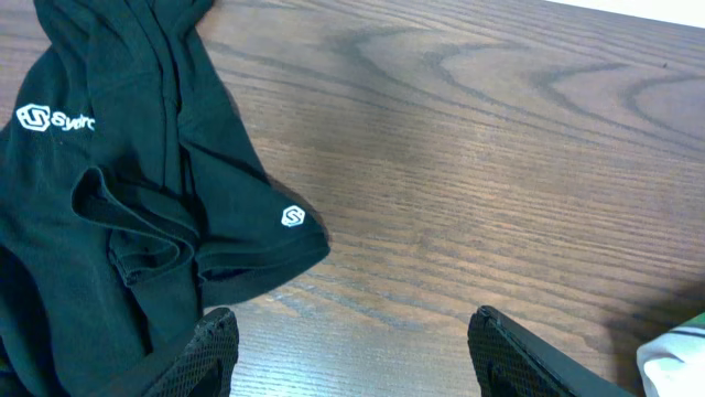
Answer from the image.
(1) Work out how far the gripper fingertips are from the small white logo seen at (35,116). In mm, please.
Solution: around 339mm
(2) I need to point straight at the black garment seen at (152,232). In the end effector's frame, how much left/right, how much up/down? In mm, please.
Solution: 143mm to the left; 59mm down
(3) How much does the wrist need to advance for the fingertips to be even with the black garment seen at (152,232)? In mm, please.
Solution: around 145mm
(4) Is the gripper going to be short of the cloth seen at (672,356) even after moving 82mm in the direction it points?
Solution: yes
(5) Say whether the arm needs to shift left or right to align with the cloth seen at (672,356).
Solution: right
